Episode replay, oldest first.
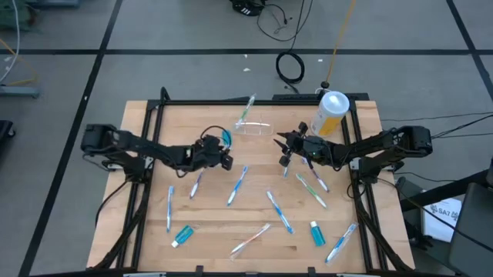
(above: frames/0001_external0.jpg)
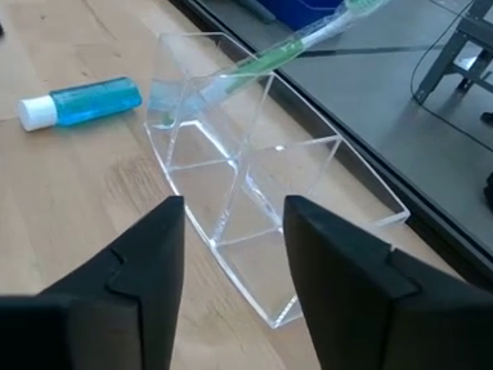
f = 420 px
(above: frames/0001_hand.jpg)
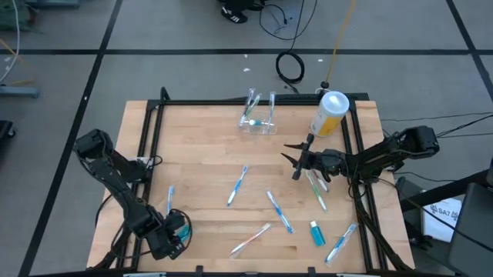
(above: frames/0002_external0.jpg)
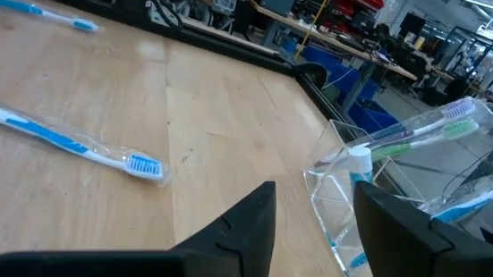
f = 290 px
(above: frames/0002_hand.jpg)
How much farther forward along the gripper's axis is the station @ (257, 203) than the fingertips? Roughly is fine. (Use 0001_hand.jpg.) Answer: About 17 cm.
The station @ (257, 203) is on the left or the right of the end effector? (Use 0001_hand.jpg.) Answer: Right.
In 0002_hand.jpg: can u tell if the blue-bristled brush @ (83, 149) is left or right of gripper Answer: Left.
